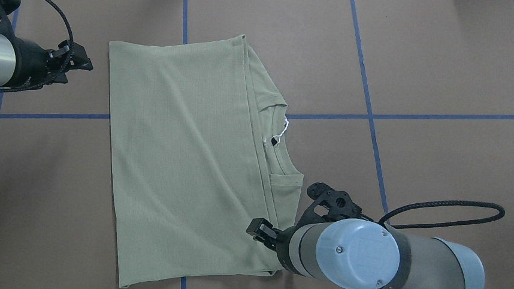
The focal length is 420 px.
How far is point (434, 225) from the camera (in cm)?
81.8
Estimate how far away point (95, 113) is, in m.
0.898
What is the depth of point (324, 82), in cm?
93.2
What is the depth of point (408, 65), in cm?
94.4
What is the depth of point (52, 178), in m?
0.851
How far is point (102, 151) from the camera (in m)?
0.865
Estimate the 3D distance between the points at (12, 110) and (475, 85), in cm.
101.9
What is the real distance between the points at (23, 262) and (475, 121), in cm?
97.4
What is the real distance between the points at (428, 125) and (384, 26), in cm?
26.2
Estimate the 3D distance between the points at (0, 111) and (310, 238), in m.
0.704
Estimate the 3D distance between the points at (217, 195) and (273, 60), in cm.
34.8
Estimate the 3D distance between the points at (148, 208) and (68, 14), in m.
0.517
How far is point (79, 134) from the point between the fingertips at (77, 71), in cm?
15.8
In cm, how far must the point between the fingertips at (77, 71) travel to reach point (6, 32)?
18.4
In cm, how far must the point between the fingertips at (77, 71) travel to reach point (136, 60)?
18.5
